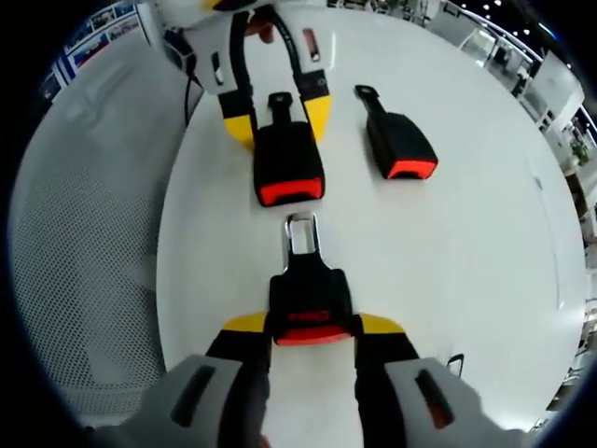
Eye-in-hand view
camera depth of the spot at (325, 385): 4 inches
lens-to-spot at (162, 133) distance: 7 inches
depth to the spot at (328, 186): 6 inches
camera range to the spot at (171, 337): 5 inches
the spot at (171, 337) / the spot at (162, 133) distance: 9 inches
